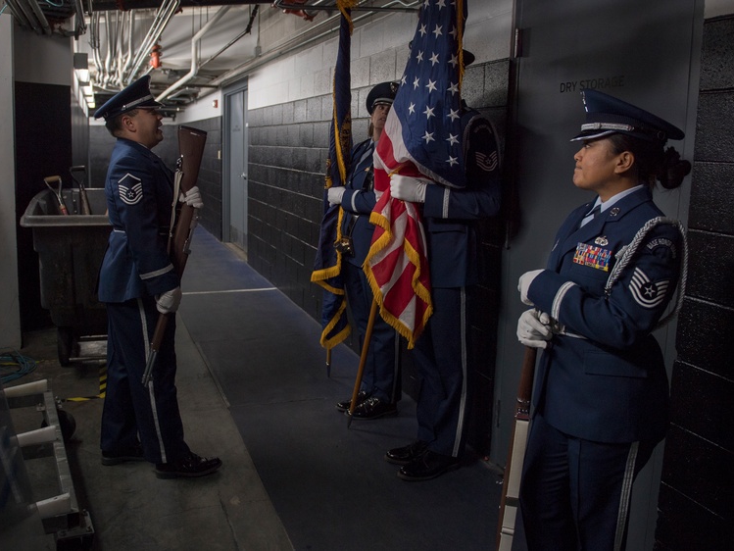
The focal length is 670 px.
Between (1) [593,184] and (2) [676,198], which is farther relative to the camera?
(2) [676,198]

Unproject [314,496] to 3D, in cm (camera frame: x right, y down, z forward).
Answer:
(-21, 89, 267)

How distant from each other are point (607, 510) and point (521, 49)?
1.79 m

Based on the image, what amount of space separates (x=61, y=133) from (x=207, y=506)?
3.73 m

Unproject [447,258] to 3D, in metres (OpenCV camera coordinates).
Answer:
(0.33, -0.07, 2.79)

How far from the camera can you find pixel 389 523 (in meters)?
2.51

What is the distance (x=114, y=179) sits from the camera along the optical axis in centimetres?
254

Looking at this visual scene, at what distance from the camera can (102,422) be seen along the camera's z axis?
9.29ft

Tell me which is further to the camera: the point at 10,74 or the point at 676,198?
the point at 10,74

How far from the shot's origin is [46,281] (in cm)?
369

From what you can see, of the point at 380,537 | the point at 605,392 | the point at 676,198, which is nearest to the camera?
the point at 605,392

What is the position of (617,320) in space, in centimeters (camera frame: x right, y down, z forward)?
(56, 10, 154)

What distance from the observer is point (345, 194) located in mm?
3259

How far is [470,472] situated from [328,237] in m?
1.40

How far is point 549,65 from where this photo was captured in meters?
2.59

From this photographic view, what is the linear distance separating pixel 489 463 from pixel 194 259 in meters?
5.85

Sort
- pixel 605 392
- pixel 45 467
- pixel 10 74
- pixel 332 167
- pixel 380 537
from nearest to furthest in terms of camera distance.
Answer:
pixel 605 392 < pixel 380 537 < pixel 45 467 < pixel 332 167 < pixel 10 74

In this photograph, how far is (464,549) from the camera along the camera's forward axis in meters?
2.36

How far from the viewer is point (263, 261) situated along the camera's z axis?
7029mm

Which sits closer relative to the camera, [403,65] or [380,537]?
[380,537]

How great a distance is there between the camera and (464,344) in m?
2.90

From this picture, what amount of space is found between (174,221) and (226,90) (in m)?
6.70

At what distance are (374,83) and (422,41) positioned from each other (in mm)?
1314
